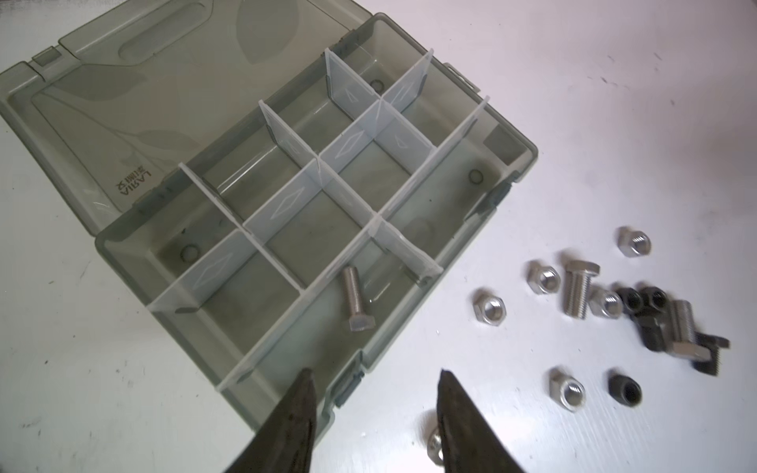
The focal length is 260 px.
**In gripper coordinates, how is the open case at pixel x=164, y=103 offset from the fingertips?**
0.204 m to the left, 0.080 m up and 0.217 m forward

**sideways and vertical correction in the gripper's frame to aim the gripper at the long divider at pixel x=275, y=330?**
0.067 m to the left and 0.042 m down

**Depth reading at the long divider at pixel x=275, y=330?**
0.172 m

